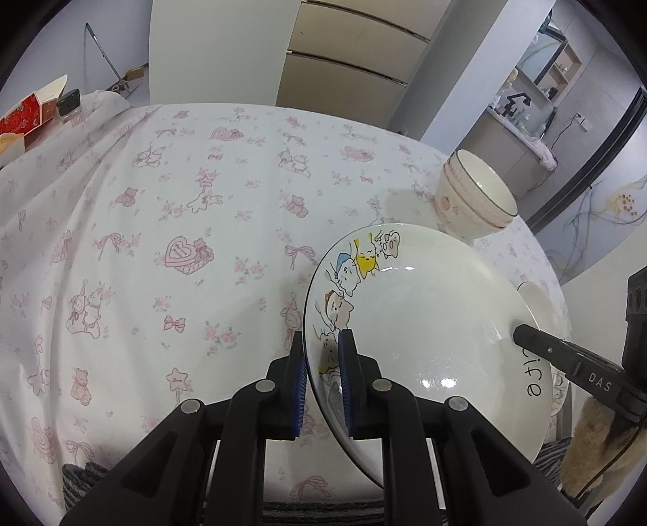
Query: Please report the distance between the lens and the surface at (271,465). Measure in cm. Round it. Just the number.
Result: 13
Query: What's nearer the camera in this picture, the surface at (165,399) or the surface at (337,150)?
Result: surface at (165,399)
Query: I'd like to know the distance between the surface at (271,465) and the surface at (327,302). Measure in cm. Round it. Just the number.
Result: 12
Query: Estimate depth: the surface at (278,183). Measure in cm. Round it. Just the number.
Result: 26
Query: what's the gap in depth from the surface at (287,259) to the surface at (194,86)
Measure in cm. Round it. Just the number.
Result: 87
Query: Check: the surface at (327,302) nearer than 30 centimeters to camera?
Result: Yes
